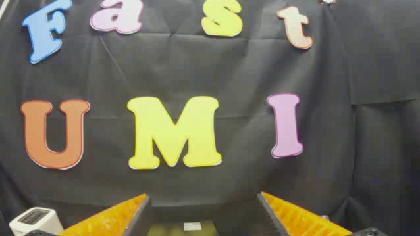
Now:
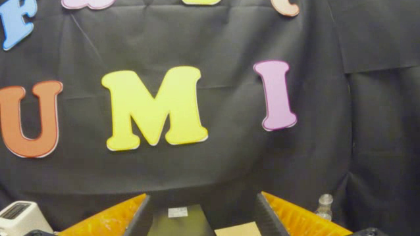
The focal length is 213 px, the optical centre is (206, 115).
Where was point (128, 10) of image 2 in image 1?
[154, 37]
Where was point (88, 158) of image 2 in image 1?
[110, 174]
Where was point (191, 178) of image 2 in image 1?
[203, 197]
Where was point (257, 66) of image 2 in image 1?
[270, 99]
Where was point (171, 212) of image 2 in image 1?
[186, 226]
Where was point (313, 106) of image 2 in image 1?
[319, 135]
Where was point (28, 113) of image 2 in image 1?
[54, 127]
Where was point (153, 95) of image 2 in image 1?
[174, 121]
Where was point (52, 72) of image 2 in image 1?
[79, 91]
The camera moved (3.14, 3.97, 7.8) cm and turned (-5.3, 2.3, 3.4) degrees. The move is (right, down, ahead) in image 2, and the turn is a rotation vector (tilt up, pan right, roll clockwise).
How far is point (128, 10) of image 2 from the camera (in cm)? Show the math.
Match in image 1: (154, 37)
Lens distortion: too large to triangulate
Estimated depth ≈ 68.3 cm
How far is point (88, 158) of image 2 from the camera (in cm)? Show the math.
Match in image 1: (110, 174)
Lens distortion: too large to triangulate
Estimated depth ≈ 63.4 cm
